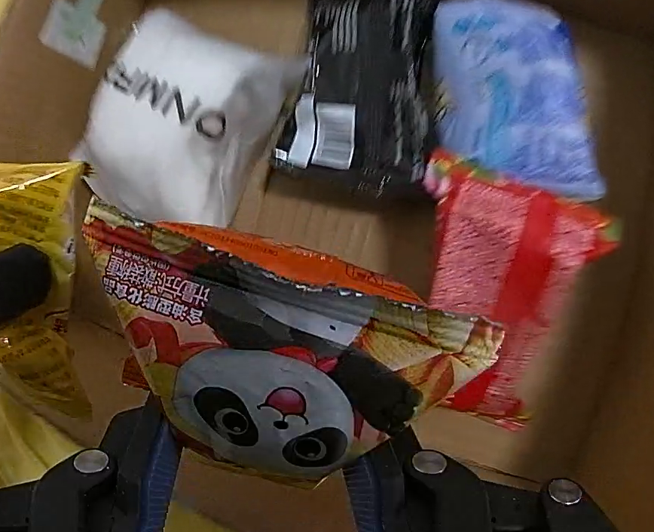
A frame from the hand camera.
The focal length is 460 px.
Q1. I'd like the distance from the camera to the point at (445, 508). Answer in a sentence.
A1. The point at (445, 508) sits 7.0 centimetres from the camera.

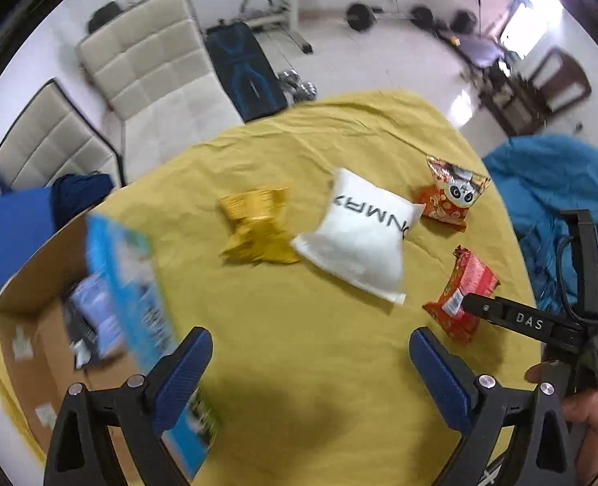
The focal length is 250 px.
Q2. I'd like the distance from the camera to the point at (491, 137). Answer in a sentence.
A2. The point at (491, 137) sits 124.3 centimetres from the camera.

